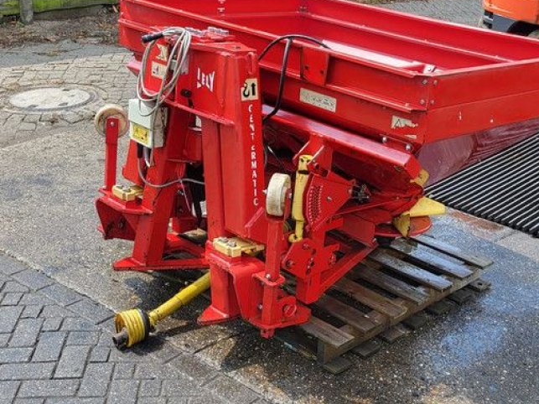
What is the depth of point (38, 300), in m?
4.402
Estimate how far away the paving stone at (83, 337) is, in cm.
410.2
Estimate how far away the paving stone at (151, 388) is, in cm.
375.1
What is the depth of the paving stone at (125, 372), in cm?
386.5
